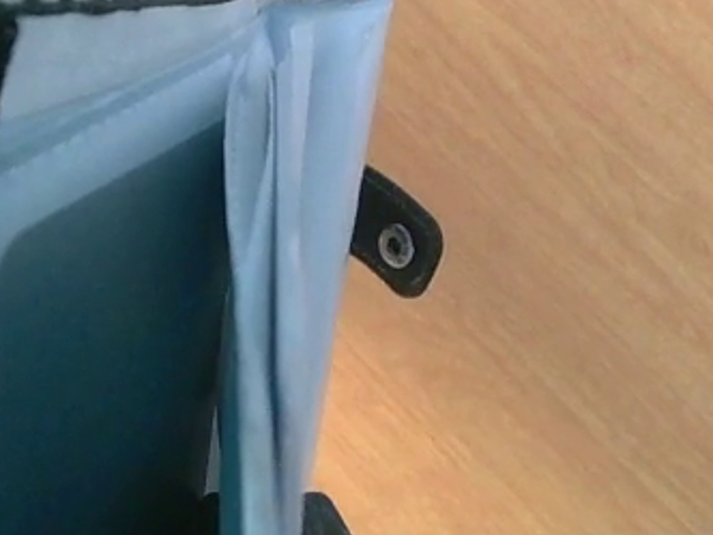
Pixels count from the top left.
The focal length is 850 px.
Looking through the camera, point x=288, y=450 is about 8.7 cm away.
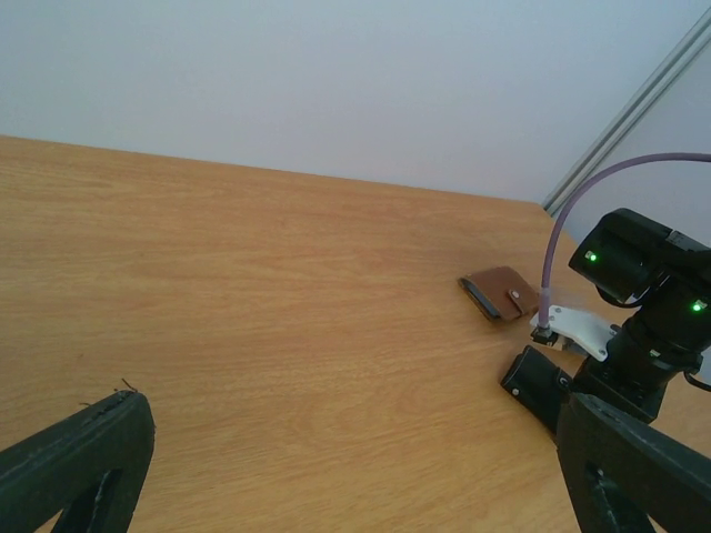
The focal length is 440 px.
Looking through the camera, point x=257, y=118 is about 53.6 cm away.
